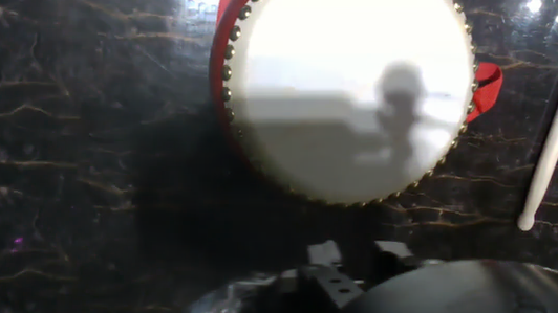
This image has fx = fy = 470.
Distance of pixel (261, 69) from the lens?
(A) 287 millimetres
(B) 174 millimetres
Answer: A
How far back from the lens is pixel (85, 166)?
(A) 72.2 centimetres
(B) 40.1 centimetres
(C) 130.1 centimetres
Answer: B
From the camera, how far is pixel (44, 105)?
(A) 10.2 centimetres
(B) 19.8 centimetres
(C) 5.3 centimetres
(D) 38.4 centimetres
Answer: D
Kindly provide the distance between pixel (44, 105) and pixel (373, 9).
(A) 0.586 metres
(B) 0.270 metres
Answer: B
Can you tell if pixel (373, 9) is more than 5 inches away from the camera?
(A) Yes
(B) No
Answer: A
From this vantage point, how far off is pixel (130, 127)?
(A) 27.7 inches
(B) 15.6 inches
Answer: B
